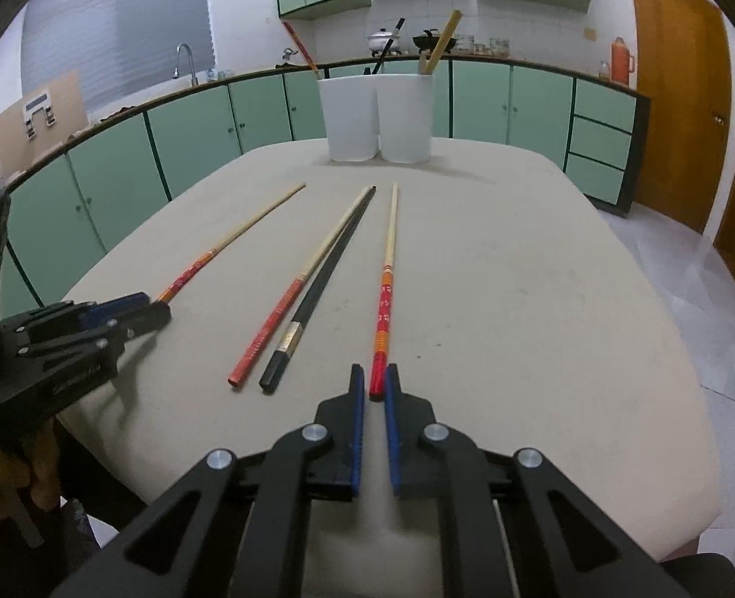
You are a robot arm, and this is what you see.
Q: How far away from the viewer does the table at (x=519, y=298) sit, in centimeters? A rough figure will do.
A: ~17 centimeters.
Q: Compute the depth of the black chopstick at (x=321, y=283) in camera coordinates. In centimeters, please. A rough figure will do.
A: ~19 centimeters.
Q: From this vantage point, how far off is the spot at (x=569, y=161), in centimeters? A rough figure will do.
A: ~133 centimeters.
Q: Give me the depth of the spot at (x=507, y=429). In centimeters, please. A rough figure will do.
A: ~11 centimeters.
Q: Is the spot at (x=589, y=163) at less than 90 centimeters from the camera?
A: No.
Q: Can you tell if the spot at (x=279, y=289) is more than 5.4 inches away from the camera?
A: Yes.
